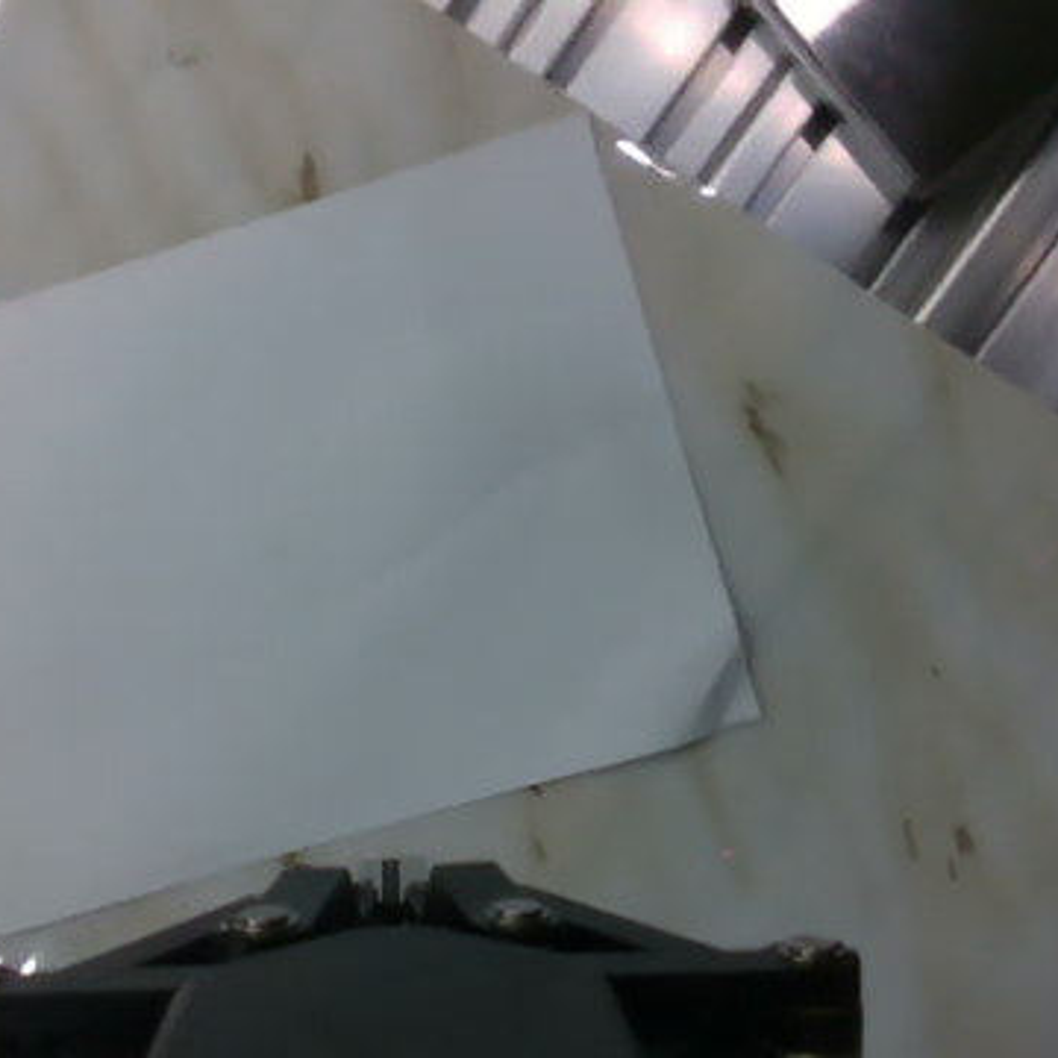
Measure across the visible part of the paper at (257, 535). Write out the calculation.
Physical size ≈ 20.6 cm
Edge pixels: (174, 251), (345, 832)
Size in pixels = √((345 − 174)² + (832 − 251)²) = 606 px
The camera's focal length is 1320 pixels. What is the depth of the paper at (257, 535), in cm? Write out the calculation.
Distance from the camera = focal length × physical size / size in pixels = 1320 × 20.6 / 606 = 44.9 cm
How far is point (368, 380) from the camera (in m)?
0.448
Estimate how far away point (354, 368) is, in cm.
44.9
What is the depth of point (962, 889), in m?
0.433
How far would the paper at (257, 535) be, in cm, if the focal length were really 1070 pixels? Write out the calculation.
Distance from the camera = focal length × physical size / size in pixels = 1070 × 20.6 / 606 = 36.4 cm
